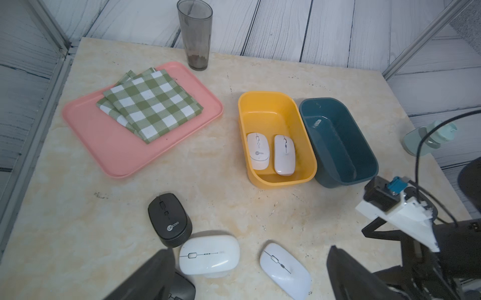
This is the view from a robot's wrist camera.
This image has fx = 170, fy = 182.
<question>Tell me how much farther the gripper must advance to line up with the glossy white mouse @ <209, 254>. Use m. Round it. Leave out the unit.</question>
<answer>0.14</answer>
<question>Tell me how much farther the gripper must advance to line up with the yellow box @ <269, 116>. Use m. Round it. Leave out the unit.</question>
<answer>0.42</answer>
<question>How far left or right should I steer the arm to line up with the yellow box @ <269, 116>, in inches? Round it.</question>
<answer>3 right</answer>
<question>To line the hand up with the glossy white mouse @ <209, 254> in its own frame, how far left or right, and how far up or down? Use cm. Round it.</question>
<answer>7 left, 20 down</answer>
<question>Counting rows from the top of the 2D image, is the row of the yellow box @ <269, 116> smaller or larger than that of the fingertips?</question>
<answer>smaller</answer>
